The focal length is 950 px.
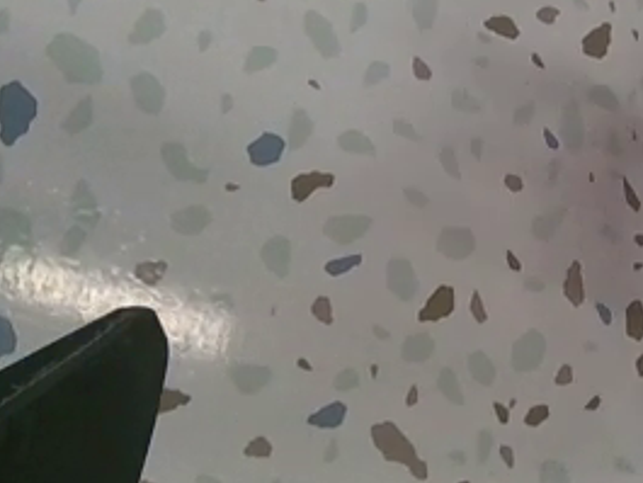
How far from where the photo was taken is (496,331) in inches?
15.87

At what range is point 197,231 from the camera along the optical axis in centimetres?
35.5

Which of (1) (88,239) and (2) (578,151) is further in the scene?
(2) (578,151)

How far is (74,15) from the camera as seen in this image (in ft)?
1.135

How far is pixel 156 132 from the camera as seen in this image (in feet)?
1.158

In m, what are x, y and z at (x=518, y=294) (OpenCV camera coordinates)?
(0.086, 0.023, 0.411)

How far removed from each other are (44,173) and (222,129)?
6.4cm

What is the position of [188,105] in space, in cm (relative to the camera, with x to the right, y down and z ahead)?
(-4.8, -5.1, 35.9)

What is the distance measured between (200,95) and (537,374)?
0.185 m

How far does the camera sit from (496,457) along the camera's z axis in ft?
1.297

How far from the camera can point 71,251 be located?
33.6 cm

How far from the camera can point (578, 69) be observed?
443 millimetres

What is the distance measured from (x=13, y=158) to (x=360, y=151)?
0.423 ft

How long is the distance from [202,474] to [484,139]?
181mm

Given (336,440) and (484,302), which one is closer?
(336,440)

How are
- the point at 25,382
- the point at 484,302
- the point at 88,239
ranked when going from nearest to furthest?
the point at 25,382 < the point at 88,239 < the point at 484,302

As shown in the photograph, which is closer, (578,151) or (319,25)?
(319,25)

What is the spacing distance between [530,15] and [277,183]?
0.155 m

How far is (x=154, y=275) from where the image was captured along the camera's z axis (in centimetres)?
34.7

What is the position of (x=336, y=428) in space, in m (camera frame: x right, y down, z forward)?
(0.007, 0.070, 0.368)

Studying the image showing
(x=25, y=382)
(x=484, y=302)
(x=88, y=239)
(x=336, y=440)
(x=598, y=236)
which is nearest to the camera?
(x=25, y=382)

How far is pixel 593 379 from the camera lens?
0.422 meters

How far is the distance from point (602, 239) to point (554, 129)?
0.057 metres
